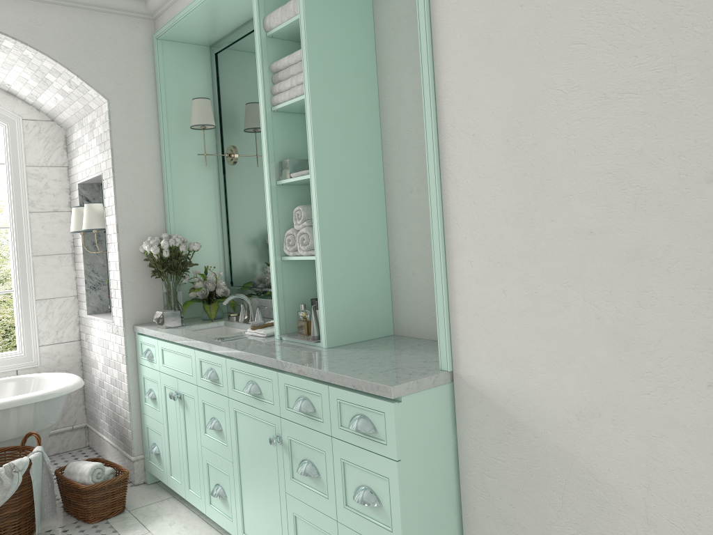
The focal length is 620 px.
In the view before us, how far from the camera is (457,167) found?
231 cm

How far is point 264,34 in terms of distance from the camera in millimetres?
3370

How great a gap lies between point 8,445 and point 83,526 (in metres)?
0.82

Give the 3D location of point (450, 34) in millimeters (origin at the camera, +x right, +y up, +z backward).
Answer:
(349, 770, -2296)

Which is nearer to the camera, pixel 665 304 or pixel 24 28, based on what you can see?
pixel 665 304

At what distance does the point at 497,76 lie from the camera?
84.2 inches

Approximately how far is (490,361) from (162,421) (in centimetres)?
266

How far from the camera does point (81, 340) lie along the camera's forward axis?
5.33 metres

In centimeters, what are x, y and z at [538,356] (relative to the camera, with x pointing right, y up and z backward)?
(61, -39, -207)

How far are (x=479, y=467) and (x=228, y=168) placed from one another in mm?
3113

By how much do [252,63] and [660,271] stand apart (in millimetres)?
3292

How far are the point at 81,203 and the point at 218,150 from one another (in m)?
1.32

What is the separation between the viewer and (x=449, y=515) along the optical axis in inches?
93.4

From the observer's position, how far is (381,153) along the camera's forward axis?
10.7ft

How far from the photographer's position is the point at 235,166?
4.59m

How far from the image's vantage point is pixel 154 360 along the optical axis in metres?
4.15

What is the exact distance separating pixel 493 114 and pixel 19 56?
142 inches

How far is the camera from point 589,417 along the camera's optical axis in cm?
194

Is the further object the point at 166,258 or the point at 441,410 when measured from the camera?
the point at 166,258

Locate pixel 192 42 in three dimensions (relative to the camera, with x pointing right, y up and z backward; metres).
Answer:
(-1.24, 1.50, -4.66)

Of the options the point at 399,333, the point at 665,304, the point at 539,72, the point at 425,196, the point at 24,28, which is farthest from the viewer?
the point at 24,28

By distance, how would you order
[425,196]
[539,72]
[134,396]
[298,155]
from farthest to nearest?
[134,396]
[298,155]
[425,196]
[539,72]

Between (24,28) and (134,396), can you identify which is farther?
(134,396)
